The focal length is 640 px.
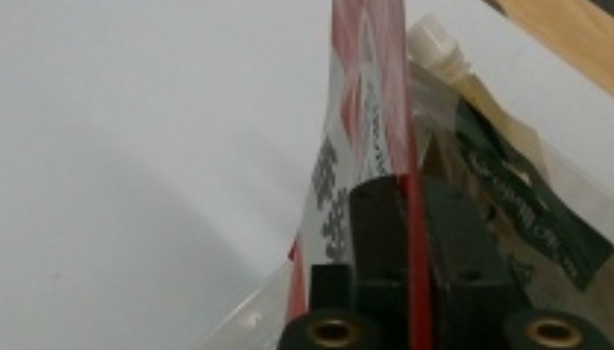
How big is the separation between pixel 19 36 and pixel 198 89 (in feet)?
0.41

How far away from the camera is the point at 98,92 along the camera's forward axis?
41.8cm

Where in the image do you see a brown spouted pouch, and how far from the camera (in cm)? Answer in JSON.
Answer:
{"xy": [527, 207], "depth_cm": 22.4}

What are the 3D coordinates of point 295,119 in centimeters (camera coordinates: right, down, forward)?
(-0.7, -3.6, 41.5)

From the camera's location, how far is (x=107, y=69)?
1.402 feet

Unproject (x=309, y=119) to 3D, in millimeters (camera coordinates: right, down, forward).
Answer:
(3, -36, 415)

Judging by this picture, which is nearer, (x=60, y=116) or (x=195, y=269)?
(x=195, y=269)

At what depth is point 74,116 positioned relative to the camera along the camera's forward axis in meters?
0.41

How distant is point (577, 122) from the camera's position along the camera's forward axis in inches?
16.76

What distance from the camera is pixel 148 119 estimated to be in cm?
40.9

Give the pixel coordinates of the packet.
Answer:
(365, 57)

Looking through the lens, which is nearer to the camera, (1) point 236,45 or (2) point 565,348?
(2) point 565,348

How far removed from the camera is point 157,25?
17.61 inches

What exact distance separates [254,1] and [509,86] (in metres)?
0.19

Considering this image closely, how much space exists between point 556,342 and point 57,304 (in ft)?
1.08

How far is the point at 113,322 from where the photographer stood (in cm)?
34.6

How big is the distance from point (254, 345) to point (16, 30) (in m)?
0.27

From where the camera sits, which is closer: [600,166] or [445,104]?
[445,104]

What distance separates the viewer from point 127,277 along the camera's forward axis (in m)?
0.36
